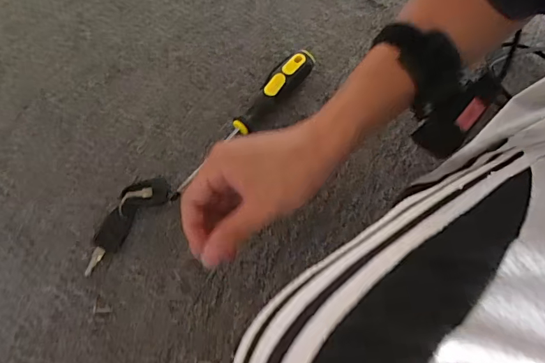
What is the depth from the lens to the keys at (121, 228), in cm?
39.9
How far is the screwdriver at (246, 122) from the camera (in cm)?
42.9
